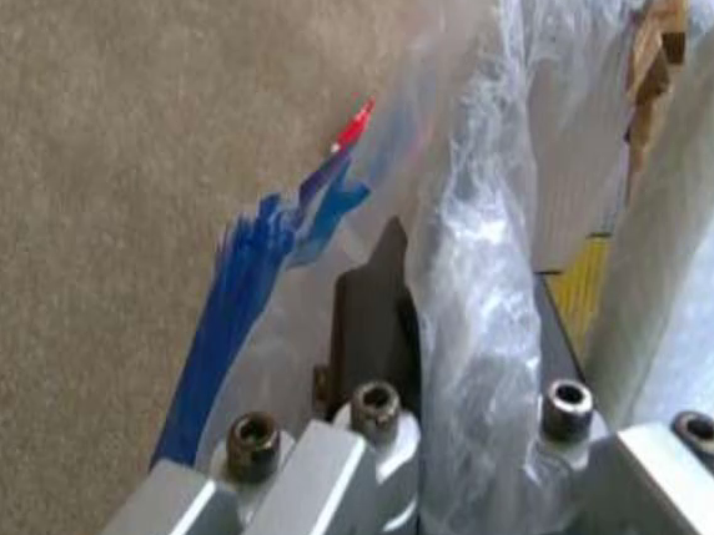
Query: The spot at pixel (x=477, y=11) — depth? Answer in a sentence.
Result: It's 0.12 m away.
Query: The spot at pixel (x=40, y=160) — depth? Answer in a sentence.
Result: It's 0.48 m away.
Query: The spot at pixel (x=326, y=530) — depth? Answer in a sentence.
Result: It's 0.08 m away.
Query: The spot at pixel (x=478, y=141) — depth? Answer in a sentence.
Result: It's 0.11 m away.
Query: The spot at pixel (x=707, y=525) — depth? Answer in a sentence.
Result: It's 0.07 m away.
